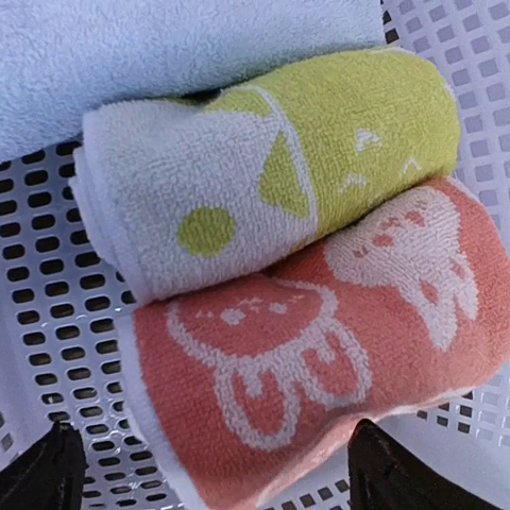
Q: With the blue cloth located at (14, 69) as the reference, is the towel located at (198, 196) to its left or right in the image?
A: right
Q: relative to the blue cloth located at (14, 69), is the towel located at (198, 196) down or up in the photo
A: down
